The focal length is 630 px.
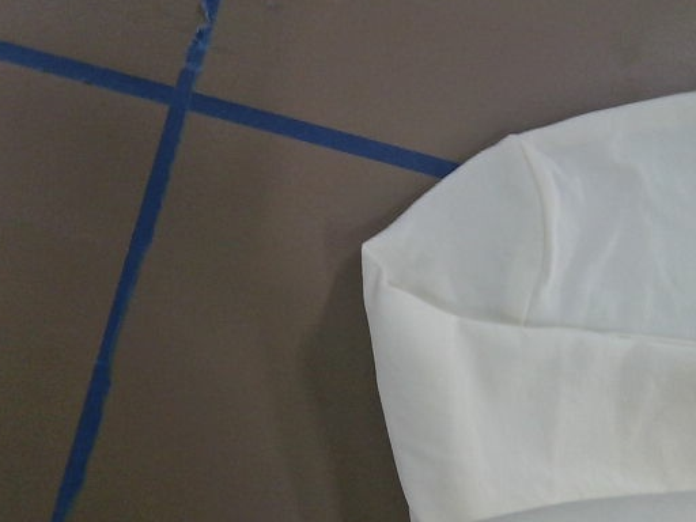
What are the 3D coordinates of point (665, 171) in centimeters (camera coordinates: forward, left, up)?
(32.7, -16.7, 4.7)

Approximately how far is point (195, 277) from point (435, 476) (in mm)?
153

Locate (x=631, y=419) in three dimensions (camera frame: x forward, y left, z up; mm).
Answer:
(311, -142, -79)

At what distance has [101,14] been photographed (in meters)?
0.335

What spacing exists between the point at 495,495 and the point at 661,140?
0.664 ft

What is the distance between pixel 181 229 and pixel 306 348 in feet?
0.285

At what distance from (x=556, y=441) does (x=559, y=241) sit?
0.330ft

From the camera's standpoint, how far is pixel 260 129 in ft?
1.075

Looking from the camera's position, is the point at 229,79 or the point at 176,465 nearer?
the point at 176,465

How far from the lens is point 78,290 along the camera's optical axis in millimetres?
317

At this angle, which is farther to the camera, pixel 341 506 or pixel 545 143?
pixel 545 143

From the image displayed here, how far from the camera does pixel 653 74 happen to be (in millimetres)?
336

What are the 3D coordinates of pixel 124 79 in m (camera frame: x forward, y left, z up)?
(0.330, 0.114, 0.093)

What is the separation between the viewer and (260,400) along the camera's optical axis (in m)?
0.312

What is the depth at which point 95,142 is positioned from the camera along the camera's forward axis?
1.070 ft

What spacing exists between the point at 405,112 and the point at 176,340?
165 millimetres

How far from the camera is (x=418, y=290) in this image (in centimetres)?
31.4

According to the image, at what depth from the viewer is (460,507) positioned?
0.973ft

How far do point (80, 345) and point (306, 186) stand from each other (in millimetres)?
136

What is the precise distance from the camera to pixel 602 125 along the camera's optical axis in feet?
1.082
